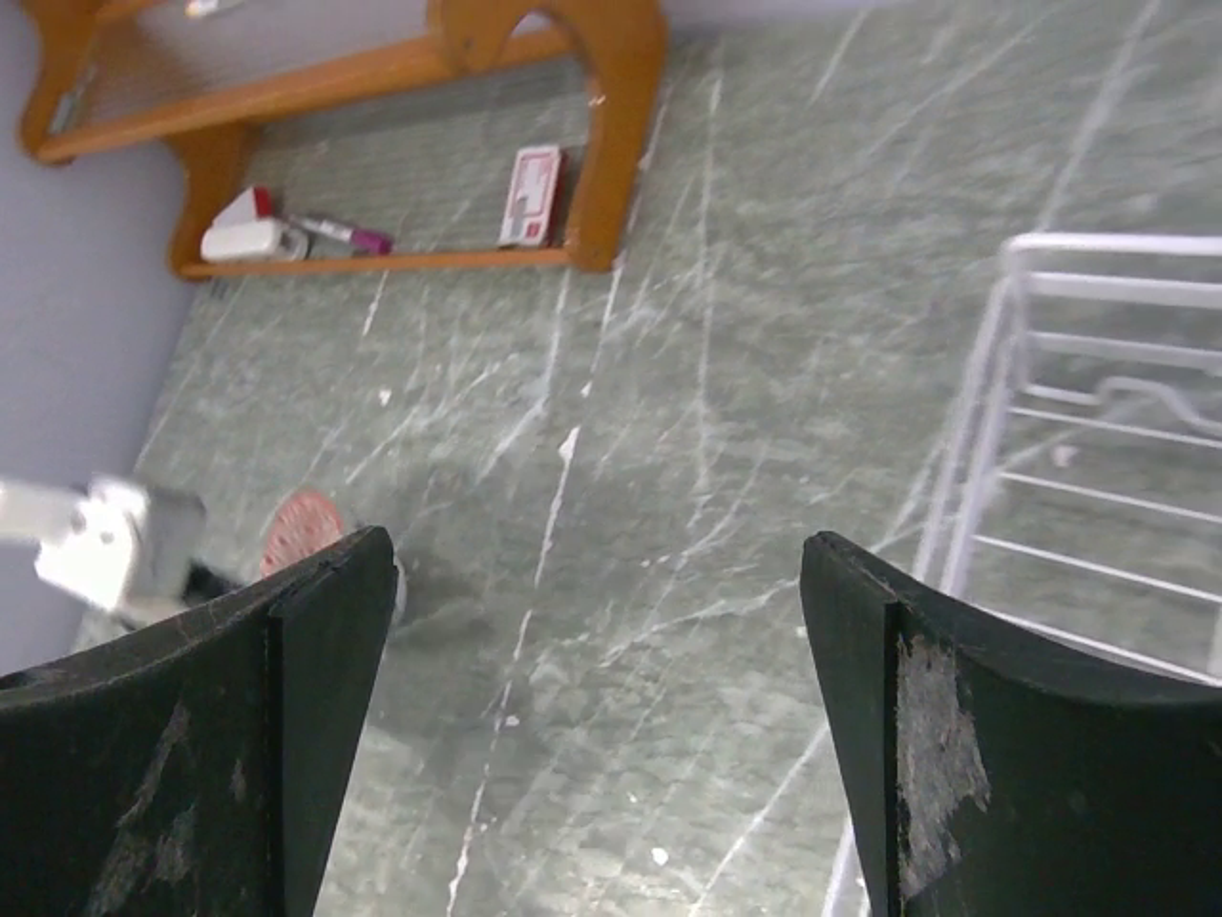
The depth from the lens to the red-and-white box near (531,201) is 49.6 centimeters.
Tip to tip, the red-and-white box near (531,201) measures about 6.8 centimeters.
